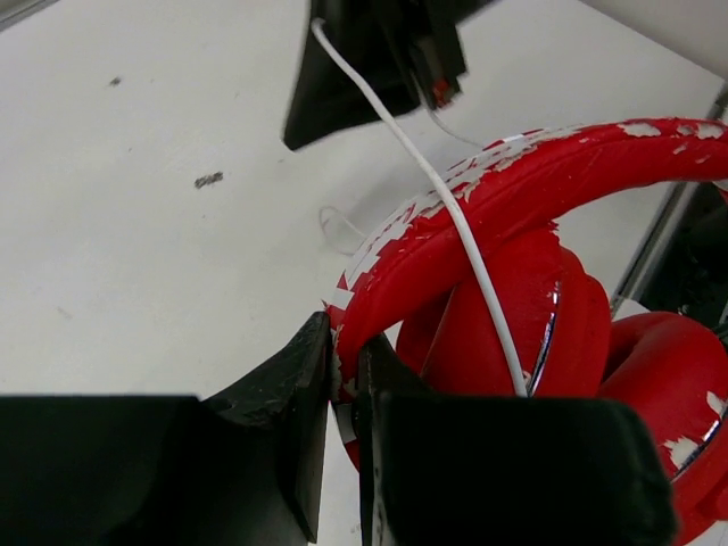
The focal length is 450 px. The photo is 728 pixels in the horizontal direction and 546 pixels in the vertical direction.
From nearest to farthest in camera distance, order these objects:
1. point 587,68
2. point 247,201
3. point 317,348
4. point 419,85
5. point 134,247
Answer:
point 317,348, point 419,85, point 134,247, point 247,201, point 587,68

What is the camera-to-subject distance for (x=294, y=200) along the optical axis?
0.441 meters

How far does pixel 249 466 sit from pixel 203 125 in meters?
0.481

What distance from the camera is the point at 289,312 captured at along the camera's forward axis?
394mm

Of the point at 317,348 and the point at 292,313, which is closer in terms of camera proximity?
the point at 317,348

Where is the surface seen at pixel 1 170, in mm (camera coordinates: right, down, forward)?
(-344, -102, 420)

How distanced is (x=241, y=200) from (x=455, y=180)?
354 mm

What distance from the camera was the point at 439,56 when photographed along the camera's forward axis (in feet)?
0.684

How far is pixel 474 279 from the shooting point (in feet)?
0.382

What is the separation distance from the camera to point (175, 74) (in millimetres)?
491

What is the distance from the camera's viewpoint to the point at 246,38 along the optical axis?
52.5 centimetres

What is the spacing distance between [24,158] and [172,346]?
248mm

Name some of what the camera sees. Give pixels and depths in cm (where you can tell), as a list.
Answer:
- thin white cable [455,216]
- ear cup [516,330]: 11.2 cm
- headband [546,171]: 10.6 cm

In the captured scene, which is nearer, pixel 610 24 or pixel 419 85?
pixel 419 85

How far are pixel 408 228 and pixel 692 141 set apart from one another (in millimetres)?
74

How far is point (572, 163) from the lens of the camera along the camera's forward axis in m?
0.106

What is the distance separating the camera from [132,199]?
422 millimetres

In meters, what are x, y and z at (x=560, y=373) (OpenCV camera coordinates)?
(0.049, 0.024, 0.112)
